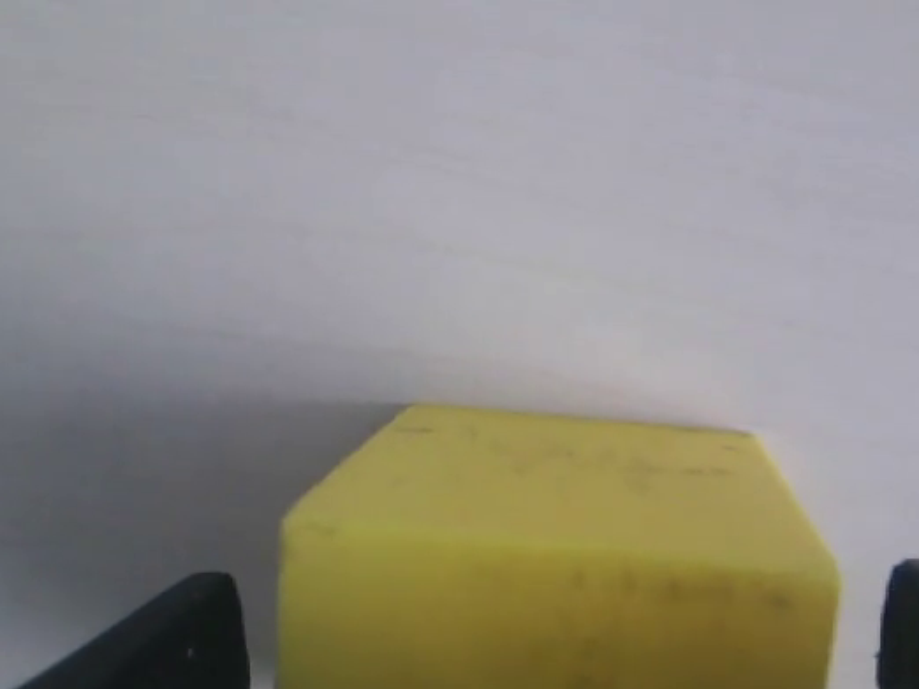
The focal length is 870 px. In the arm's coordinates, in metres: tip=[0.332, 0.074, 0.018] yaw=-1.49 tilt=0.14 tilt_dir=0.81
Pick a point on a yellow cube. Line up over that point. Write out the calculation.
Yellow cube: at (557, 617)
Spot straight below the gripper: (563, 634)
Error right in the image ≈ 0.000 m
Error up in the image ≈ 0.015 m
Image right, in the arm's axes = (cos(yaw), sin(yaw)) = (cos(-1.49), sin(-1.49)) = (0.081, -0.997)
Image up, in the arm's axes = (-sin(yaw), cos(yaw)) = (0.997, 0.081)
Move = error right · image right + error up · image up = 0.000 · (0.081, -0.997) + 0.015 · (0.997, 0.081) = (0.015, 0.001) m
New position = tip + move = (0.332, 0.074) + (0.015, 0.001) = (0.347, 0.075) m
Distance to move = √(0.015² + 0.001²) = 0.015 m
Lined up already (within 0.02 m)? 0.015 < 0.02, so yes
